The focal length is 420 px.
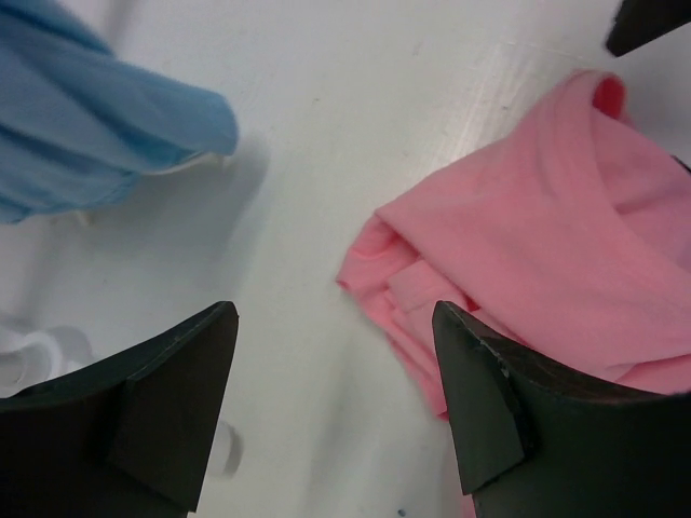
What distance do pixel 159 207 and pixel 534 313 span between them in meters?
0.297

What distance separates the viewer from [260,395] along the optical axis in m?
0.313

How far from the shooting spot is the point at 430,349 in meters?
0.243

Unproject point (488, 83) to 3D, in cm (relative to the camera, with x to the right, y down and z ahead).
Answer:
(9.6, -12.4, 28.6)

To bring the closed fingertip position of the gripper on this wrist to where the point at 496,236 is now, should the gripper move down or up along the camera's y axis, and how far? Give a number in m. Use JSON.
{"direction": "up", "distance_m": 0.031}

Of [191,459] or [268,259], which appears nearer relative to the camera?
[191,459]

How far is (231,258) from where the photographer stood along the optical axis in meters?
0.329

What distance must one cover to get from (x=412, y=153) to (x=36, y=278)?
1.159ft

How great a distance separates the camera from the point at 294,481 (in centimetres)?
30.1

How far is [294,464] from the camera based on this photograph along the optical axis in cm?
30.2

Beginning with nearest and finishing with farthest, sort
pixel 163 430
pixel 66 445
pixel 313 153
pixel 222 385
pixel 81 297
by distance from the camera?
pixel 66 445
pixel 163 430
pixel 222 385
pixel 313 153
pixel 81 297

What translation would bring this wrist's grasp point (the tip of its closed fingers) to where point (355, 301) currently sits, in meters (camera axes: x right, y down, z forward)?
(0.011, 0.010, 0.150)

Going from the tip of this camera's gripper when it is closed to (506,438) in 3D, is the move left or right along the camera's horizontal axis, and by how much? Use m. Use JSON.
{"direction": "right", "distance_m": 0.037}

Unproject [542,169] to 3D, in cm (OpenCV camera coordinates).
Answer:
(9.7, -4.7, 20.9)

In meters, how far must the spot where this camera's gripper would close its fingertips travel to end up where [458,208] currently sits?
0.114

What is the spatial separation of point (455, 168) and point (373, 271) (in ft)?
0.255

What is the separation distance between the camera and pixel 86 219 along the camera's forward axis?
365 millimetres

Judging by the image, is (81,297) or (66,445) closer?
(66,445)

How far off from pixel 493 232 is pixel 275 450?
21.8cm

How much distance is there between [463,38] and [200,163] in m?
0.221

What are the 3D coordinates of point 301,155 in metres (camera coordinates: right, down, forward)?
(-0.035, -0.083, 0.320)

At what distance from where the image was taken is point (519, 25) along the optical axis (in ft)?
0.930

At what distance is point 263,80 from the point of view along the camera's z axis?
1.097 feet

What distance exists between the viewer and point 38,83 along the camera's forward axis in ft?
0.566

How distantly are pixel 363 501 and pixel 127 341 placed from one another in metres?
0.226

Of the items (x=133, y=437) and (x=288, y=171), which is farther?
(x=288, y=171)

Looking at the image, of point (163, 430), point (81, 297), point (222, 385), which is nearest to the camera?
point (163, 430)
